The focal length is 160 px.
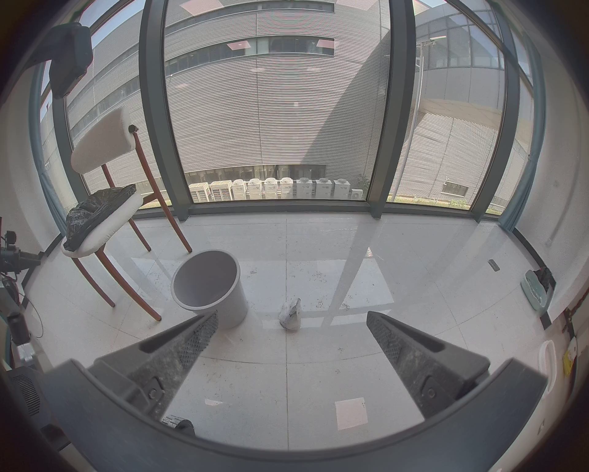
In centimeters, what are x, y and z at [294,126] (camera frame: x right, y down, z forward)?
(0.9, -68.1, 87.5)

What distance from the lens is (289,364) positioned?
1.494 ft

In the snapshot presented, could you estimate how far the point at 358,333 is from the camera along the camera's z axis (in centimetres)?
52.7

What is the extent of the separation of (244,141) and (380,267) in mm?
1105

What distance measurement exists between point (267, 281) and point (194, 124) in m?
1.08

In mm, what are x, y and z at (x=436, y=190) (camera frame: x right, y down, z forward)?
(1286, -410, 1098)

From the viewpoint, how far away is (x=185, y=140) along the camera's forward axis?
0.87m

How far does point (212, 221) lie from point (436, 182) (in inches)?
73.29

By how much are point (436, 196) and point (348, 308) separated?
1381mm

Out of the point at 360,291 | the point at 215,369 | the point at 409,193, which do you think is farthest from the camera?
the point at 409,193

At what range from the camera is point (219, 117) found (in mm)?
810

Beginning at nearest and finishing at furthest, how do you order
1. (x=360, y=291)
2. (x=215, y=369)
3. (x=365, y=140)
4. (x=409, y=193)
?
(x=215, y=369) → (x=360, y=291) → (x=365, y=140) → (x=409, y=193)

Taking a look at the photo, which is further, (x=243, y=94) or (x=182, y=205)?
(x=182, y=205)

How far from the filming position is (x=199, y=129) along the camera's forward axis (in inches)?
33.13

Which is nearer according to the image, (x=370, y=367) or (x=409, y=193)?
(x=370, y=367)

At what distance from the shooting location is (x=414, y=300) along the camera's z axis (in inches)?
23.67

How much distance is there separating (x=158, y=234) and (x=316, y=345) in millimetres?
1240

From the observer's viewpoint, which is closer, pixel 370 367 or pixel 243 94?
pixel 370 367

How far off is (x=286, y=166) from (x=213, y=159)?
51.3 cm

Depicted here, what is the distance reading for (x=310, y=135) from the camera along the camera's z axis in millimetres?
909

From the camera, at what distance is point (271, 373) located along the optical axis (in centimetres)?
43.1

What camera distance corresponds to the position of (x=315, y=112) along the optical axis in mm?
816

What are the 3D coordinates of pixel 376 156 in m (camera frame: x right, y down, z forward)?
(0.589, -0.560, 0.972)
